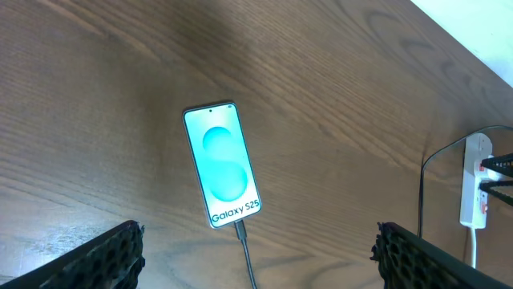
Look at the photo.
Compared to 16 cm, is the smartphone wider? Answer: No.
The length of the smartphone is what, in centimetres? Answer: ~14.7 cm.
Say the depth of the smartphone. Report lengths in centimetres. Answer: ~31.9 cm.
